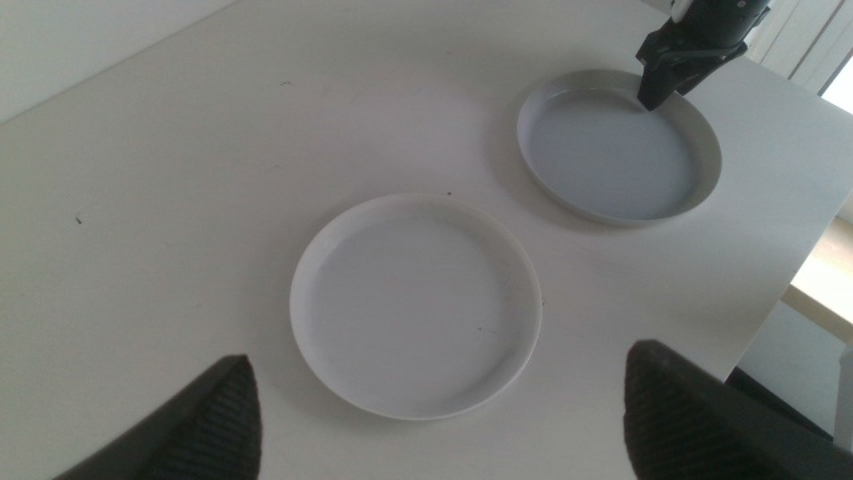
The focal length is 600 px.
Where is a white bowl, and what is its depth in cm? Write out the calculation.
Position in the image: (416, 306)
Edge pixels: (289, 307), (541, 307)
Apparent size = 541 - 289 = 252 px
Physical size ~ 19.1 cm
Depth = focal length * physical size / apparent size = 600 * 19.1 / 252 = 45.5 cm
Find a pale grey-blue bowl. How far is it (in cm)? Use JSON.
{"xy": [617, 147], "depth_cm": 59.5}
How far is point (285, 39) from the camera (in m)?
0.695
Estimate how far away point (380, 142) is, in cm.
60.4
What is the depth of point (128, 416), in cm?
42.4
